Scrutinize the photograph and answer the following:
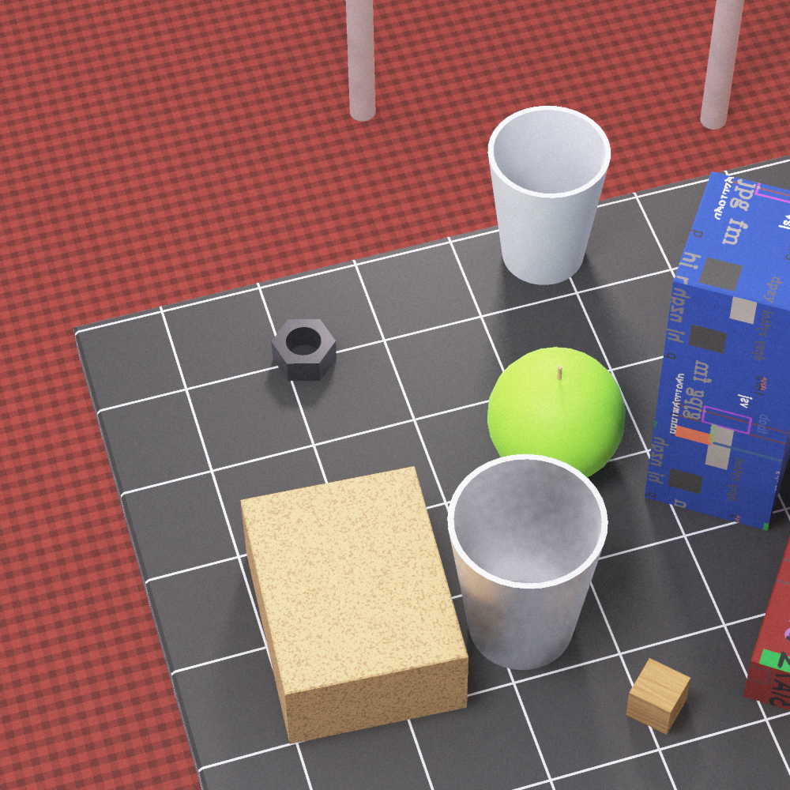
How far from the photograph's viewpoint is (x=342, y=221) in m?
2.530

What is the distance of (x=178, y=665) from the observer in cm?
127.9

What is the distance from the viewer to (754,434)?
1.259 m

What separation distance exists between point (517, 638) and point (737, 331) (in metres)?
0.195

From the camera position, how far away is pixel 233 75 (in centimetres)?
265.5

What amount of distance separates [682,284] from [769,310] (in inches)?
1.75

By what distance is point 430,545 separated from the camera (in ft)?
4.126

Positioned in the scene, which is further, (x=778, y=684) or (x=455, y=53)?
(x=455, y=53)

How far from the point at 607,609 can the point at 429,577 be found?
0.363 ft

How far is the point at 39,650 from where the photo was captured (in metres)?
2.229

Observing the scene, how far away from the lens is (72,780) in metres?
2.151

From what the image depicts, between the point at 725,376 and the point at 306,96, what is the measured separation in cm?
146.6

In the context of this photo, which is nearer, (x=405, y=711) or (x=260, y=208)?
(x=405, y=711)

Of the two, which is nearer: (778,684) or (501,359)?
(778,684)

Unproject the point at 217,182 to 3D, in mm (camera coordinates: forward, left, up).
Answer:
(2564, 189, 226)

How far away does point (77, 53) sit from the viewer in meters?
2.677

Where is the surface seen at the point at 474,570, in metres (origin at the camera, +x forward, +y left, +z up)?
(1.192, -0.039, -0.087)

